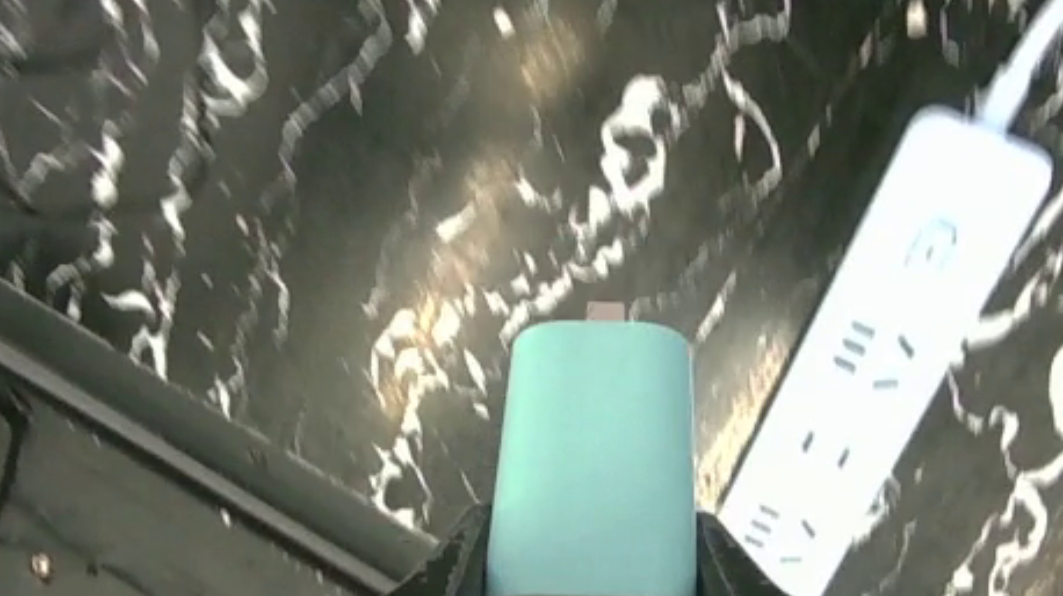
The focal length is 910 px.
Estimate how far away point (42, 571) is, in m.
0.43
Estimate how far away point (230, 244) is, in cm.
36.4
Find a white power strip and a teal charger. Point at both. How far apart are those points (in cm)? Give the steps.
White power strip: at (962, 191), depth ≈ 26.8 cm
Teal charger: at (590, 555), depth ≈ 11.8 cm
Difference in the image plane ≈ 13.6 cm
Depth difference = 26.8 - 11.8 = 15.0 cm
Total distance = √(difference in the image plane² + depth difference²) = √(13.6² + 15.0²) = 20.2 cm
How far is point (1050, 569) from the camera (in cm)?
32.1
